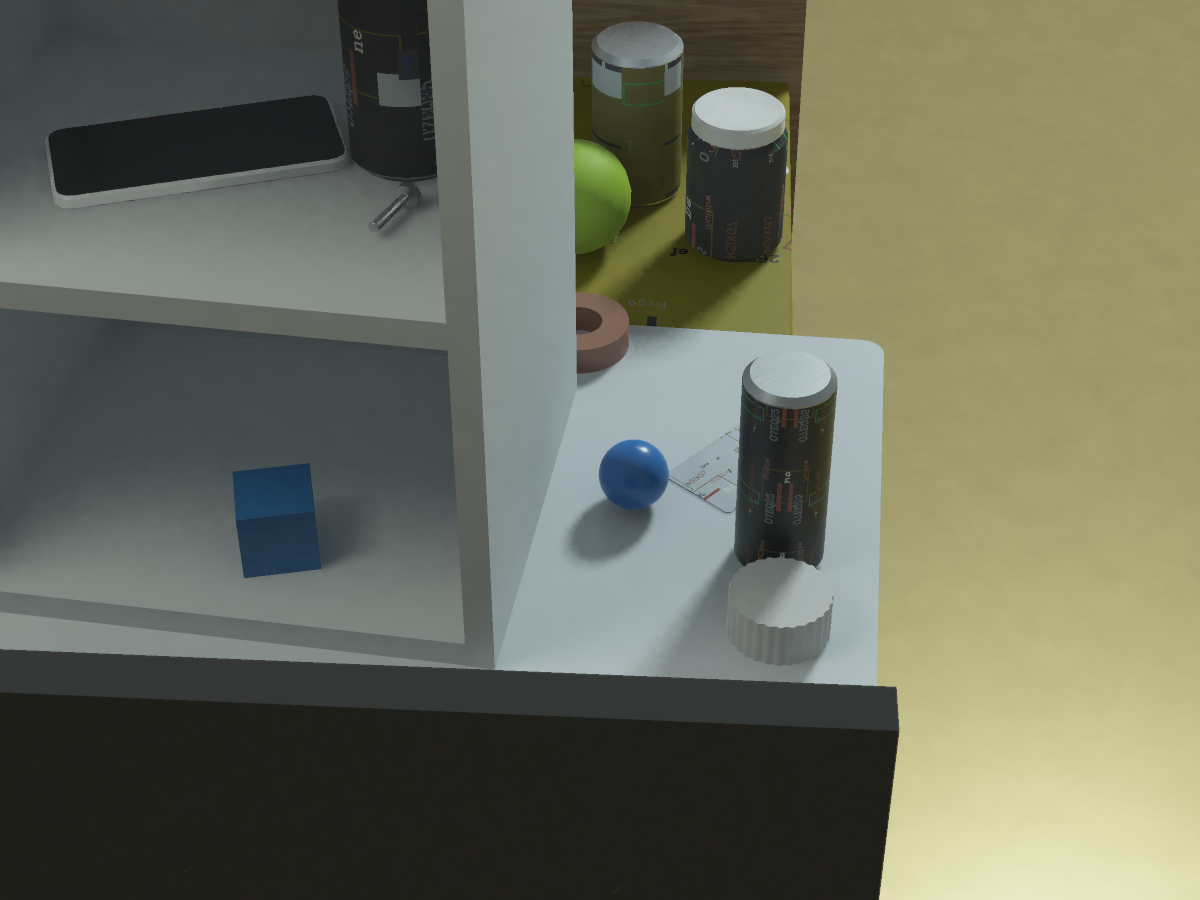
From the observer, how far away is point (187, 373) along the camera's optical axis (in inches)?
54.27

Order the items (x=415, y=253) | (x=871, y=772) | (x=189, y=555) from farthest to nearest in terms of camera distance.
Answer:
(x=189, y=555), (x=415, y=253), (x=871, y=772)

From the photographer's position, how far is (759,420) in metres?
1.173

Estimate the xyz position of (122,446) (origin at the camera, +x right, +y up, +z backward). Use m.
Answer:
(-0.297, 0.002, -1.318)

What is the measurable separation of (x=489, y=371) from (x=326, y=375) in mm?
320

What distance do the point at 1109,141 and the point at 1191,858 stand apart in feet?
4.886

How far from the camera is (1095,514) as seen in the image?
8.686ft

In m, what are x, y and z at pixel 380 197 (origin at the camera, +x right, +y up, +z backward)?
(-0.118, 0.135, -1.136)

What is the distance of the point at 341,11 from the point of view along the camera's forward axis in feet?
3.615

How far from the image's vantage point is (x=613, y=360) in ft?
4.625

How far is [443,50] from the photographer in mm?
949

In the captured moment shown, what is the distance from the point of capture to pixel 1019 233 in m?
3.157

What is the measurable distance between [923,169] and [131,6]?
218.7cm

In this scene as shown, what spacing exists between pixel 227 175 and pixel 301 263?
0.291 ft

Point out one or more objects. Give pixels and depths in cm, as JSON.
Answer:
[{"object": "cap", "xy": [779, 611], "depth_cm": 118.0}, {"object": "ball", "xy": [633, 474], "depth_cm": 126.6}]

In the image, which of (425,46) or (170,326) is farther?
(170,326)

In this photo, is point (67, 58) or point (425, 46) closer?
point (425, 46)

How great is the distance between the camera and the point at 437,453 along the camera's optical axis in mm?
1312
